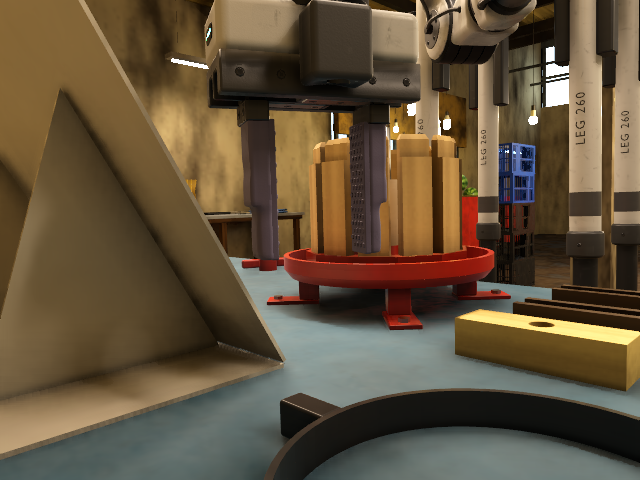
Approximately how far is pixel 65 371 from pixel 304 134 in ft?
21.25

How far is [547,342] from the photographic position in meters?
0.34

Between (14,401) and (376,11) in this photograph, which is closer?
(376,11)

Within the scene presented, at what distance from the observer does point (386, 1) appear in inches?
204.14

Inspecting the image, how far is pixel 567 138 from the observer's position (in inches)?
457.24

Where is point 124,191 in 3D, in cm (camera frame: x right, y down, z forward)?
(-14.9, -3.7, 37.8)

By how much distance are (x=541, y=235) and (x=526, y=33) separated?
253.35 inches

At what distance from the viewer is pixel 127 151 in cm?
33.5

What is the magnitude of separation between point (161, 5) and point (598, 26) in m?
5.30

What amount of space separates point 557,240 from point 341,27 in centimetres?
1106.5

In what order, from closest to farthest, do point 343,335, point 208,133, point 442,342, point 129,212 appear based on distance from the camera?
1. point 129,212
2. point 442,342
3. point 343,335
4. point 208,133

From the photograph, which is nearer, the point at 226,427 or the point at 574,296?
the point at 226,427

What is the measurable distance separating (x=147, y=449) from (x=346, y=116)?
6924mm

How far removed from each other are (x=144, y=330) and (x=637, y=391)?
344mm

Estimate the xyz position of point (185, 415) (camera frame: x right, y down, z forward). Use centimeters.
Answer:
(-8.0, 10.4, 29.5)

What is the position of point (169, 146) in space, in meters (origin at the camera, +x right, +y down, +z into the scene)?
(-1.605, -0.997, 5.295)

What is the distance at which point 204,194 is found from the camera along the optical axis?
5.61 m

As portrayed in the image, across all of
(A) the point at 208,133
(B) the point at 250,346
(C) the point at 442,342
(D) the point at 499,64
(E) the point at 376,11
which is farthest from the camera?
(A) the point at 208,133

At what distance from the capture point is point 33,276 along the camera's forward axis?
33.0cm

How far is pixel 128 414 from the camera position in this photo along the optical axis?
0.29 metres

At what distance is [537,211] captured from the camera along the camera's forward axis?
12.05m

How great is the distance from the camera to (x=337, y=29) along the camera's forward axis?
0.23 metres

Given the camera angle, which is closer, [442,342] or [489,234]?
[442,342]
